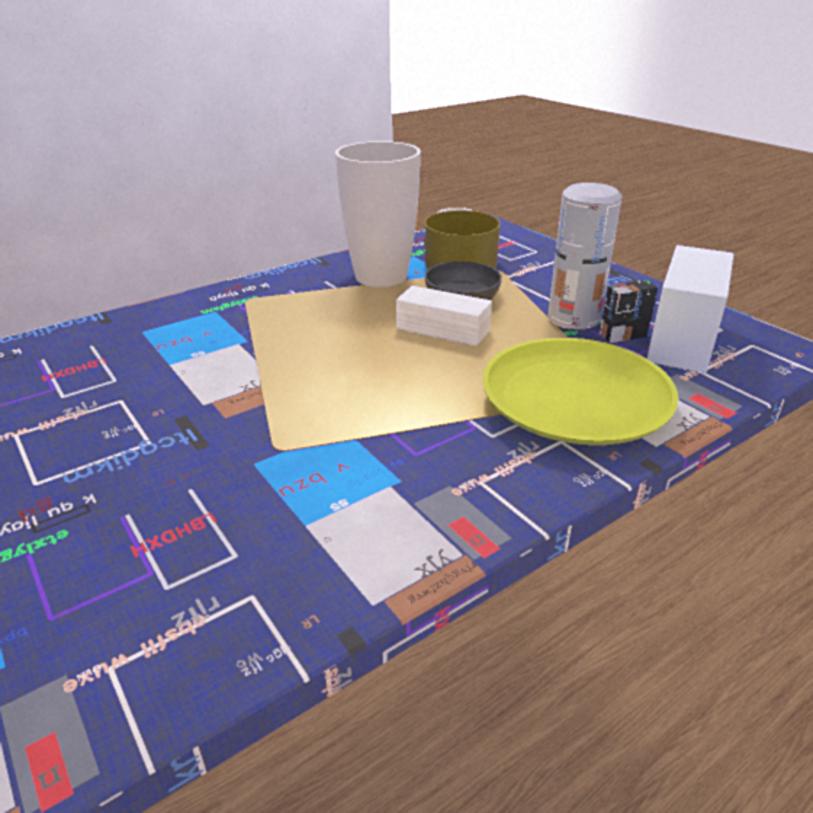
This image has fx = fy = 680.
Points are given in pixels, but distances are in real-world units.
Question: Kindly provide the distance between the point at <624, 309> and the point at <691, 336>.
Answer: 6.9 cm

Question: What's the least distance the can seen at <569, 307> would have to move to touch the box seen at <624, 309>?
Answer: 0.7 cm

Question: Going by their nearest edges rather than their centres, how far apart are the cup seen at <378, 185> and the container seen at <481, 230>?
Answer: 2.0 cm

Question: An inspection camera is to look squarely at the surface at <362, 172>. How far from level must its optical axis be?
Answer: 1 degree

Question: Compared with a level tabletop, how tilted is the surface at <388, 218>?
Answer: 85 degrees

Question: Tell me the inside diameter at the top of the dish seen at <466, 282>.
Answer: 8.0 cm

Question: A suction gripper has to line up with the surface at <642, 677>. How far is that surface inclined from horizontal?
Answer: 0 degrees

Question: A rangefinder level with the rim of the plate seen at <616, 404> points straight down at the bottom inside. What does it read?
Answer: 1.4 cm

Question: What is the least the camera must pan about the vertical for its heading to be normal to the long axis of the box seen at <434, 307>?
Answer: 26 degrees

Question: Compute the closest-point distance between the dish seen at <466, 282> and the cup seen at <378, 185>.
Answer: 2.9 cm

